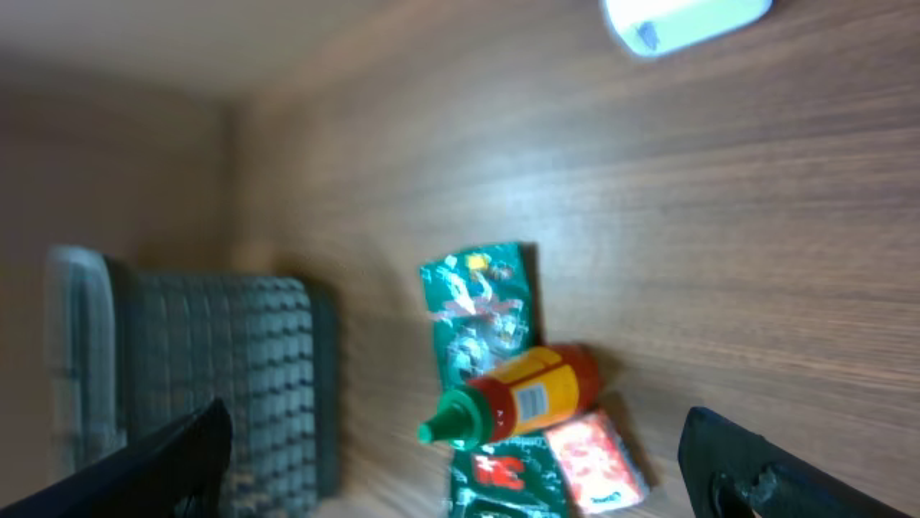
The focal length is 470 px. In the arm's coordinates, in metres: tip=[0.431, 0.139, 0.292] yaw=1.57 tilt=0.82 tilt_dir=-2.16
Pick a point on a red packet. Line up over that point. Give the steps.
Red packet: pixel (608, 488)
Where the gripper would land: (747, 307)
Gap right in the picture ~ -0.090 m
Gap up in the picture ~ -0.148 m
Picture right, in the arm's axes = (cos(yaw), sin(yaw)) = (cos(1.57), sin(1.57)) = (0.001, 1.000)
Picture up, in the arm's axes = (-sin(yaw), cos(yaw)) = (-1.000, 0.001)
Move = gap right * picture right + gap up * picture up = -0.090 * (0.001, 1.000) + (-0.148) * (-1.000, 0.001) = (0.148, -0.090) m
Goal = tip + move = (0.431, 0.139) + (0.148, -0.090) = (0.579, 0.049) m
Length of the move = sqrt(0.148**2 + (-0.090)**2) = 0.173 m
Lined up before the move (within 0.02 m)? 0.173 >= 0.02, so no
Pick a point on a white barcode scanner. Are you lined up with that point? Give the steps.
White barcode scanner: pixel (659, 26)
Where the gripper would land: (747, 307)
Gap right in the picture ~ -0.047 m
Gap up in the picture ~ 0.191 m
Picture right, in the arm's axes = (cos(yaw), sin(yaw)) = (cos(1.57), sin(1.57)) = (0.001, 1.000)
Picture up, in the arm's axes = (-sin(yaw), cos(yaw)) = (-1.000, 0.001)
Move = gap right * picture right + gap up * picture up = -0.047 * (0.001, 1.000) + 0.191 * (-1.000, 0.001) = (-0.191, -0.047) m
Goal = tip + move = (0.431, 0.139) + (-0.191, -0.047) = (0.240, 0.092) m
Length of the move = sqrt((-0.191)**2 + (-0.047)**2) = 0.197 m
Lined up (within 0.02 m)? 0.197 >= 0.02, so no
